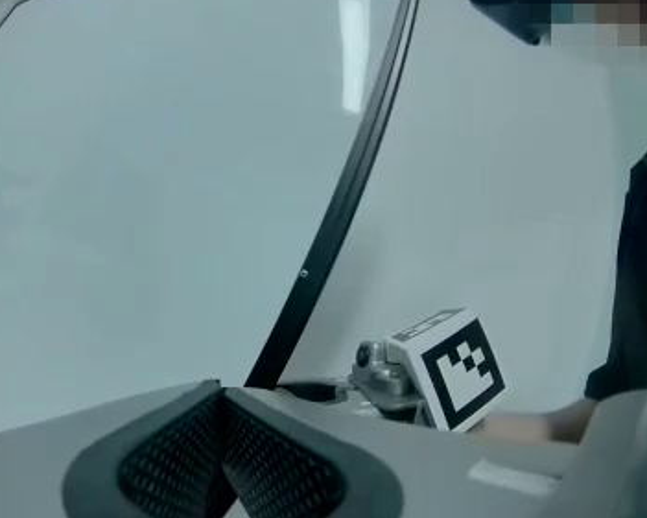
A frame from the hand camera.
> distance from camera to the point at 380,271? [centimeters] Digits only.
65.9
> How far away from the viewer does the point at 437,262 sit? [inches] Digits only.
26.3
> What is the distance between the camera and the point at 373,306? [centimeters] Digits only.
64.8
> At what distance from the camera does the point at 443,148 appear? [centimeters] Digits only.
70.9
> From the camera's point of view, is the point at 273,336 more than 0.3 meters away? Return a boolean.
False
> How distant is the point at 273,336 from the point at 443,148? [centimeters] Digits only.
70.1
